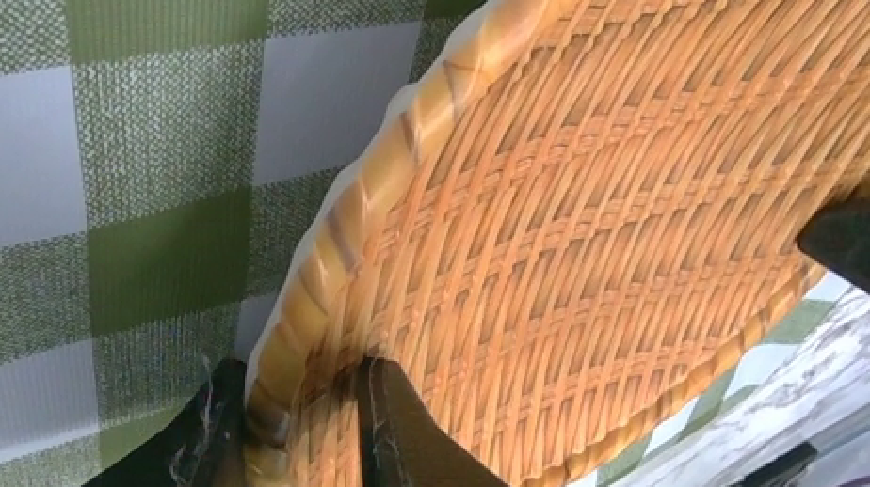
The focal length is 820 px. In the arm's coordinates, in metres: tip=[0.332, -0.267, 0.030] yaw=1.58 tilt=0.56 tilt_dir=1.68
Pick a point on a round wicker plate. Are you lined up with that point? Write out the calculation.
Round wicker plate: pixel (693, 83)
Where the gripper would land: (314, 374)
Offset right in the picture ≈ 0.074 m
Offset up in the picture ≈ 0.040 m
Picture right, in the arm's axes = (cos(yaw), sin(yaw)) = (cos(1.58), sin(1.58)) = (-0.009, 1.000)
Picture up, in the arm's axes = (-sin(yaw), cos(yaw)) = (-1.000, -0.009)
Move = offset right * picture right + offset up * picture up = 0.074 * (-0.009, 1.000) + 0.040 * (-1.000, -0.009) = (-0.041, 0.074) m
Goal = tip + move = (0.332, -0.267) + (-0.041, 0.074) = (0.291, -0.193) m
Distance to move = sqrt((-0.041)^2 + 0.074^2) = 0.085 m
Lined up (within 0.02 m)? 0.085 >= 0.02, so no
